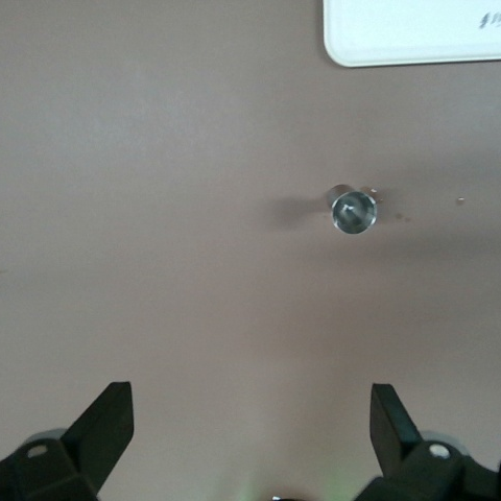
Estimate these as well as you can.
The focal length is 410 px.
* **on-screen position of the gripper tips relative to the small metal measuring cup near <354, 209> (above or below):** below
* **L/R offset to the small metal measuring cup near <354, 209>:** right: 10 cm
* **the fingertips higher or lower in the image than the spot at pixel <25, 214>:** lower
